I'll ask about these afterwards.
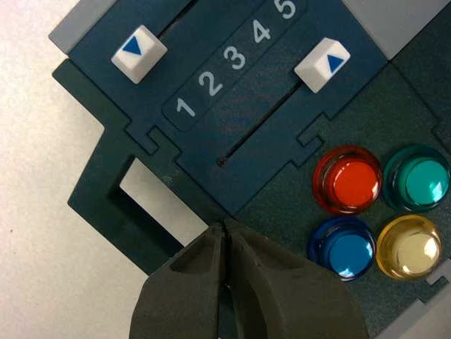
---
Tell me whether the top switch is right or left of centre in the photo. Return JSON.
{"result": "left"}
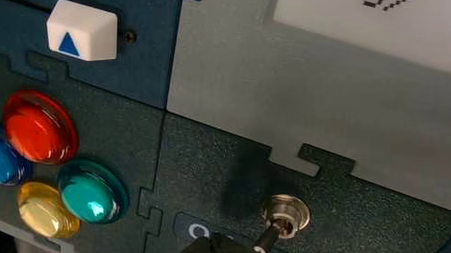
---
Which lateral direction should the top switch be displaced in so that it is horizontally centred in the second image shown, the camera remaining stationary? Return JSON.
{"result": "right"}
